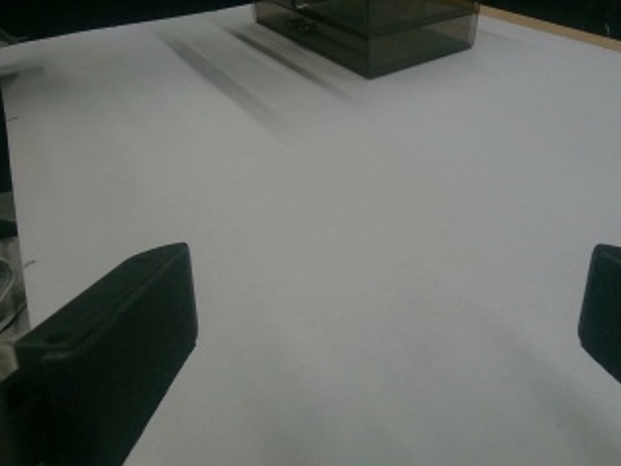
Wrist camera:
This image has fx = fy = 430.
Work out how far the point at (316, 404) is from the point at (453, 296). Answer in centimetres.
7.7 centimetres
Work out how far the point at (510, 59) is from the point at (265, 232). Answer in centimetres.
31.8 centimetres
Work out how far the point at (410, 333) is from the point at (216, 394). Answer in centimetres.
7.9 centimetres
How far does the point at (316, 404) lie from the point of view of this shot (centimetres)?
15.3 centimetres
